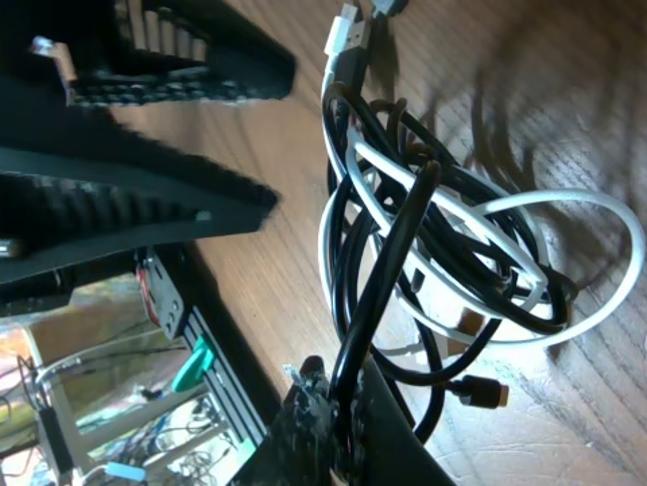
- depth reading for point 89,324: 57.0in.
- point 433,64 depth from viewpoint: 7.1in.
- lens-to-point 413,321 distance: 8.7in.
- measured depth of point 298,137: 9.9in.
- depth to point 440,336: 8.2in.
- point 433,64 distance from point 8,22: 5.7in.
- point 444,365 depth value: 8.3in.
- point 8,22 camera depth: 4.5in.
